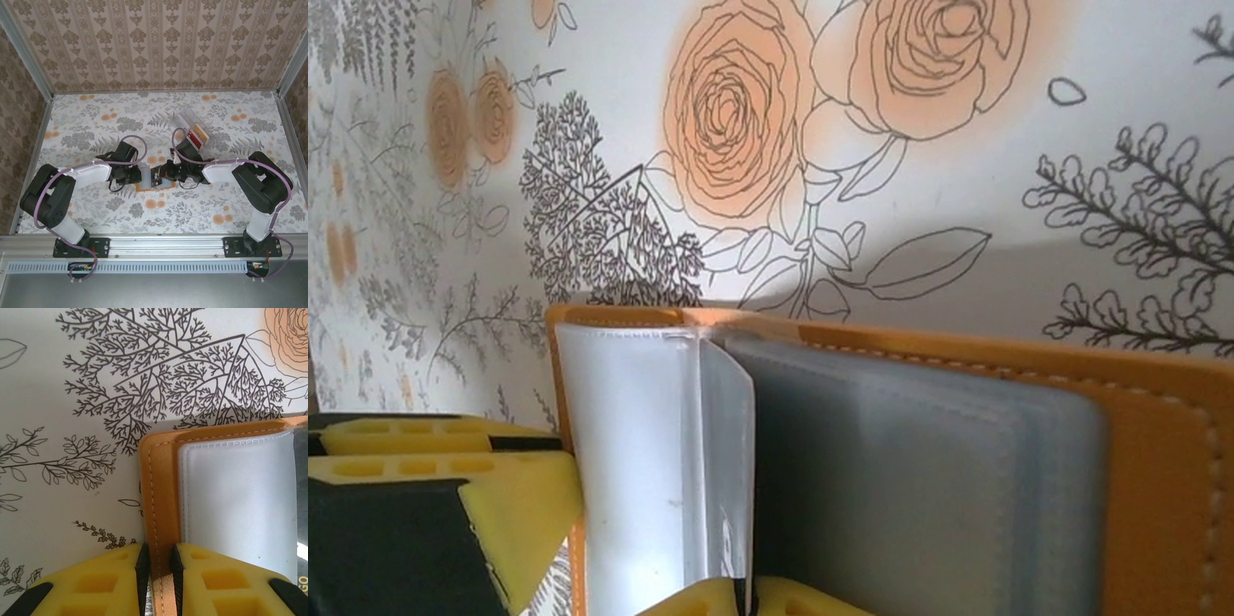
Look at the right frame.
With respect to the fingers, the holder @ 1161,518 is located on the right.
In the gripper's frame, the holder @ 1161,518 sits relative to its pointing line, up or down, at 3.4 centimetres up.
